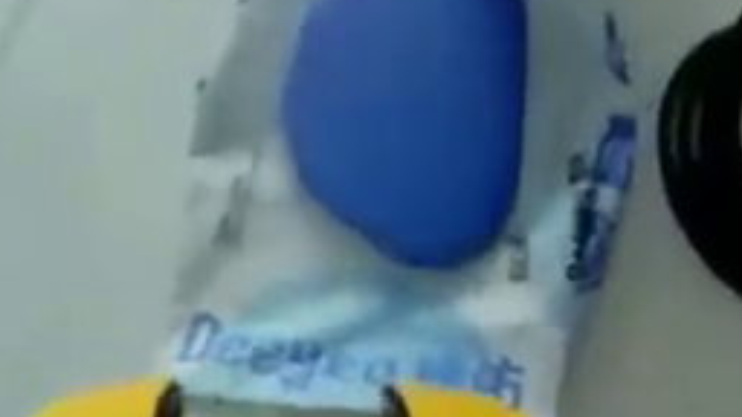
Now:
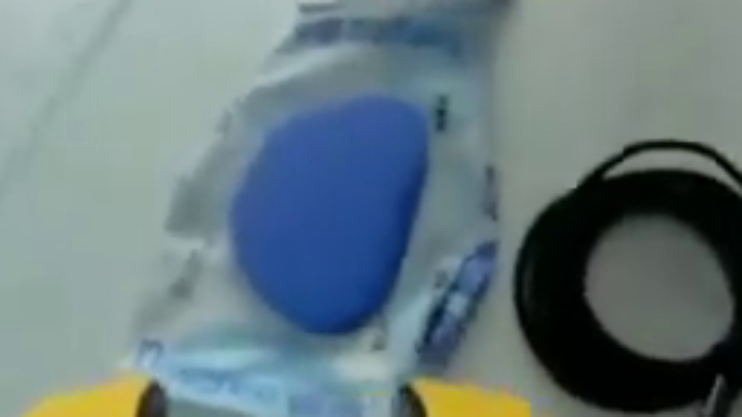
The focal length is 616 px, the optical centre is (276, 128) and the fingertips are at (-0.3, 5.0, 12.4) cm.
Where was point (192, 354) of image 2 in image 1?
[260, 325]
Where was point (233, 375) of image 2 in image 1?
[325, 347]
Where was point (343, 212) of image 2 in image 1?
[431, 97]
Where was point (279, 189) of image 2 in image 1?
[339, 73]
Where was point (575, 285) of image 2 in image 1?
[733, 163]
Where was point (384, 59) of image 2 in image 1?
out of view
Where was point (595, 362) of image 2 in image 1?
out of view
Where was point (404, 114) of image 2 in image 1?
out of view
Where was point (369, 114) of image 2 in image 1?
out of view
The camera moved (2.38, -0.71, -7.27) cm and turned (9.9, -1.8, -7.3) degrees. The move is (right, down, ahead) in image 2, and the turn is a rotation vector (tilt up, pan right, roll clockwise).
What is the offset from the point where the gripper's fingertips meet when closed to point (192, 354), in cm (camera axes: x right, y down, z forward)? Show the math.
In image 1: (260, 325)
Lens distortion: too large to triangulate
Depth ≈ 21.7 cm
Right of the camera ≈ -3.1 cm
Down from the camera ≈ 8.4 cm
Offset = (right, down, depth) − fingertips = (-3.1, 8.4, 21.7) − (-0.3, 5.0, 12.4) = (-2.8, 3.4, 9.3) cm
Between the fingers? no
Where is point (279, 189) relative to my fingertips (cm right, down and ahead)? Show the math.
In image 1: (339, 73)
Lens distortion: small
With the camera's turn undone = (339, 73) rotated by (-9.9, 1.8, 7.3) degrees = (358, 189)
Shift in x = 358 − 279 = 79 px
Pixels from centre = 358 − 276 = 82 px
Depth = (focal length × move right − pixels from centre × move ahead) / shift = (616 × 2.38 − 82 × (-7.27)) / 79 = (1466.08 − (-596.14)) / 79 = 2062.22 / 79 = 26.1 cm
Right of the camera = (x − centre x) × depth / focal length = (279 − 276) × 26.1 / 616 = 0.1 cm
Down from the camera = (y − centre y) × depth / focal length = (189 − 128) × 26.1 / 616 = 2.6 cm
Offset = (right, down, depth) − fingertips = (0.1, 2.6, 26.1) − (-0.3, 5.0, 12.4) = (0.4, -2.4, 13.7) cm
Between the fingers? no
